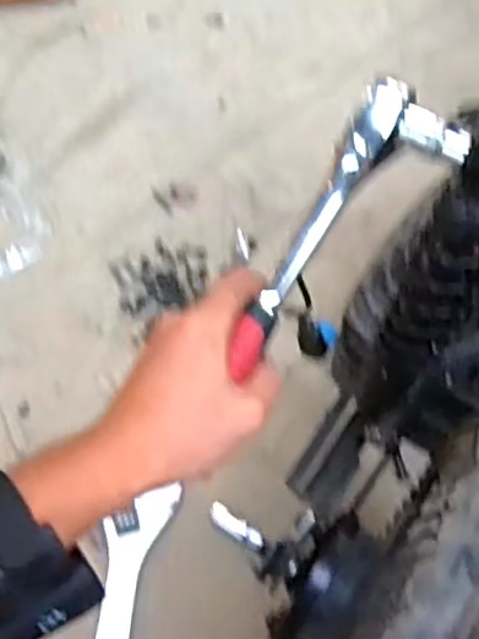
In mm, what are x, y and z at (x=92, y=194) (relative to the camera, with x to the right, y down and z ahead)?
(-205, -176, 1052)

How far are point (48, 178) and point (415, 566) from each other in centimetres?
77.7

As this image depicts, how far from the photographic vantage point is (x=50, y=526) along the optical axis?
34.6 cm

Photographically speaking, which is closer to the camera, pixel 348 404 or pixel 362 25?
pixel 348 404

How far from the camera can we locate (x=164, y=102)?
1.127 metres

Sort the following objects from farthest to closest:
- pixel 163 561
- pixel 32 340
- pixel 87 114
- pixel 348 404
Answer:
pixel 87 114
pixel 32 340
pixel 163 561
pixel 348 404

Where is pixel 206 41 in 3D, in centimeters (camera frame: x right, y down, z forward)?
(-5.3, -44.6, 119.7)

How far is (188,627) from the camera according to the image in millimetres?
799

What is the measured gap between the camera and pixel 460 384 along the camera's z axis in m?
0.773

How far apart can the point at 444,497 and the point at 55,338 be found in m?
0.584

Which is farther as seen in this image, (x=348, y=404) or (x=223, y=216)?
(x=223, y=216)

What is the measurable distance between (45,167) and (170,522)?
0.529 meters

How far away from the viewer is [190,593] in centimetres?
81.1

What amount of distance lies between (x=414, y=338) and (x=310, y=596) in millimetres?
221

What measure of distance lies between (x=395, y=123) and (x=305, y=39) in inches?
33.88

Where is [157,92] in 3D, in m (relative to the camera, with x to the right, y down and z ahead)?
(-0.125, -0.345, 1.136)

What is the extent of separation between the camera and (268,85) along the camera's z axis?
1.159 metres

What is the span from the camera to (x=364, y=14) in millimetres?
1225

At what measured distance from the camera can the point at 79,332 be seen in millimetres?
956

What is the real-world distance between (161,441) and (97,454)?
0.030 m

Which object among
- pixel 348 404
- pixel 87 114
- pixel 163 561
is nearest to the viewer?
pixel 348 404

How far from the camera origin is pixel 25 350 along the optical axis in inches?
37.23
